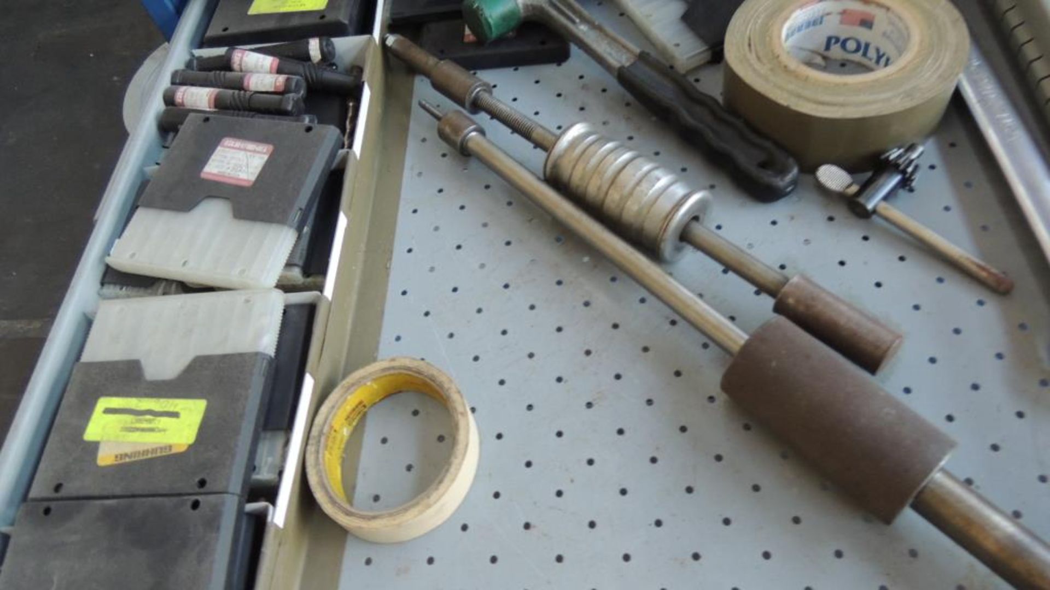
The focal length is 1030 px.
The distance from the camera to the cardboard tube core of tape at (348, 419) is 21.8 in.
The photo places the white plastic insert at (185, 329) at a depth of 21.8 in.
The real-world distance between the cardboard tube core of tape at (348, 419) and the white plastic insert at (185, 329) is approximately 3.9 in.
